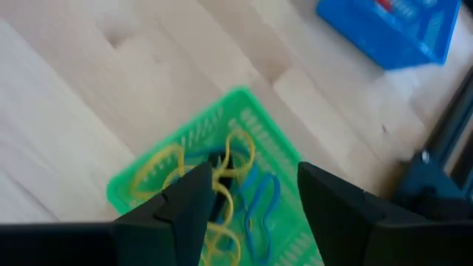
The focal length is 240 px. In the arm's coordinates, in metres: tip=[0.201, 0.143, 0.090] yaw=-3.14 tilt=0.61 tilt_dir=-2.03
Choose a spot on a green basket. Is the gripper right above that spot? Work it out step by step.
Green basket: at (221, 140)
Spot straight below the gripper: (221, 173)
Offset right in the picture: about 0.003 m
Offset up in the picture: about 0.026 m
Picture right, in the arm's axes = (cos(yaw), sin(yaw)) = (cos(-3.14), sin(-3.14)) = (-1.000, -0.002)
Picture up, in the arm's axes = (-sin(yaw), cos(yaw)) = (0.002, -1.000)
Move = offset right * picture right + offset up * picture up = 0.003 * (-1.000, -0.002) + 0.026 * (0.002, -1.000) = (-0.003, -0.026) m
Target = tip + move = (0.201, 0.143) + (-0.003, -0.026) = (0.198, 0.117) m
Distance to move = sqrt((-0.003)^2 + (-0.026)^2) = 0.026 m
Lined up (within 0.02 m)? 0.026 >= 0.02, so no
